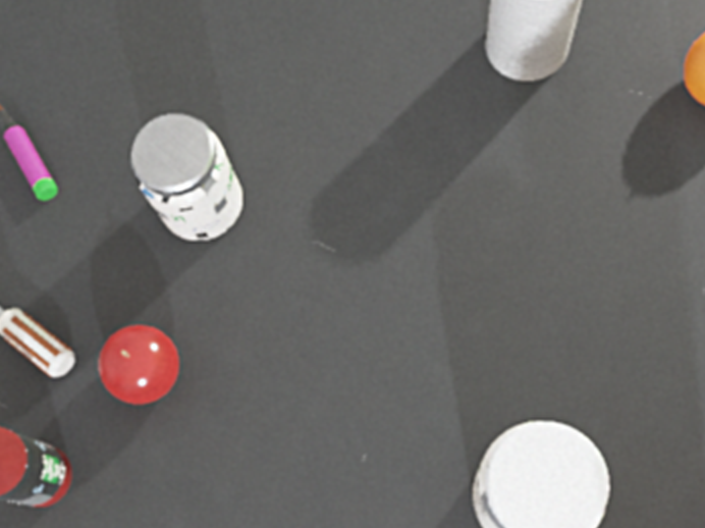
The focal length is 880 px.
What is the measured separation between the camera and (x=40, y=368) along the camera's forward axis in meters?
0.707

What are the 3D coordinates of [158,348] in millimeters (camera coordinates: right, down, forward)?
(-148, 65, 668)

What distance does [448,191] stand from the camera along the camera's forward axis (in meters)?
0.746

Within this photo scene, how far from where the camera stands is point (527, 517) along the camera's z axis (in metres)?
0.552

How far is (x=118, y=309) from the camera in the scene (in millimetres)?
733

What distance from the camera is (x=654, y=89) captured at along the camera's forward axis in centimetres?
76.3

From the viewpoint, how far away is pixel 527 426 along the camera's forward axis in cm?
57.3

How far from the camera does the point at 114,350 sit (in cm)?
66.3

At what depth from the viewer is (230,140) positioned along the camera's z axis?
78.0 cm

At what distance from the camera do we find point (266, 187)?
29.97 inches

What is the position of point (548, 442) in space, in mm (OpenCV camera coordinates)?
(128, 116, 568)

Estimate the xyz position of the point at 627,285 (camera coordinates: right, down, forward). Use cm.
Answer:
(21.9, 1.8, 70.5)
